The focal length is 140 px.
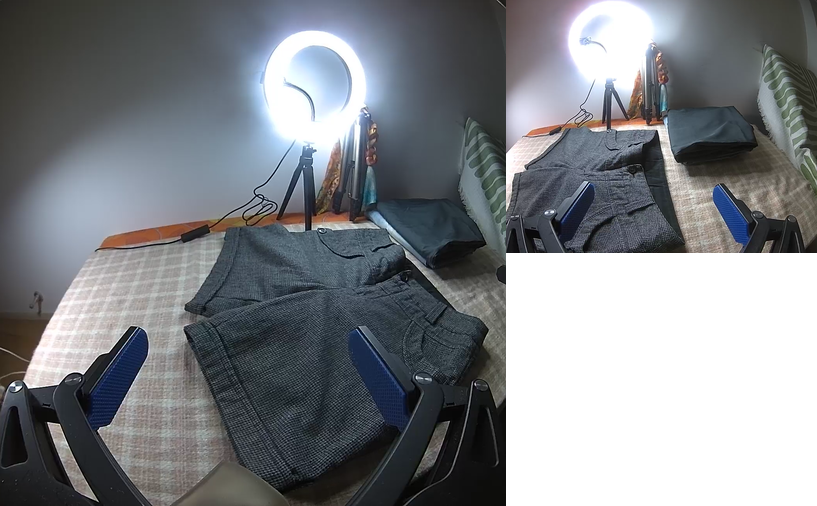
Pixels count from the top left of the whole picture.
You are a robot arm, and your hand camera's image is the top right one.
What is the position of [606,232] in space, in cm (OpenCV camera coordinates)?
(-9.3, 18.2, 18.6)

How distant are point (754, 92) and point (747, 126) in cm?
39.1

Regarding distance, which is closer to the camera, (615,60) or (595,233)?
(595,233)

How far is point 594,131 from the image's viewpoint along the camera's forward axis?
47.3cm

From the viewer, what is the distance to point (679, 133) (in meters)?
0.386

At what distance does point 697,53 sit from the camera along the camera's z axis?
1.711ft

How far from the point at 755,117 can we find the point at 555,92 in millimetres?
1034

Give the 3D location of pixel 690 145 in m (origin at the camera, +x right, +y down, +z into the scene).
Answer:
(0.066, 0.043, 0.326)

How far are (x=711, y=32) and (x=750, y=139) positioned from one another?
42.9 centimetres

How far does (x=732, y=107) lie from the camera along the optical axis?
0.444m

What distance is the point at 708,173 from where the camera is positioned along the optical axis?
33.3cm

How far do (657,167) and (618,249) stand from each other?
21.5 centimetres

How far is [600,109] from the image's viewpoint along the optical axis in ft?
1.987

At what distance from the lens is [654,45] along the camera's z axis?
0.444 m

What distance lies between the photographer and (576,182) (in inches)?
10.14

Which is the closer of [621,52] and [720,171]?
[720,171]

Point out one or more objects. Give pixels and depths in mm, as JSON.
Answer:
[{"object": "folded tripod", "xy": [650, 84], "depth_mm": 523}, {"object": "dark button", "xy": [632, 169], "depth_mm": 310}, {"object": "dark lining strip", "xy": [658, 165], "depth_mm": 342}]

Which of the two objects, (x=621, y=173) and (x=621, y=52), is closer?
(x=621, y=173)
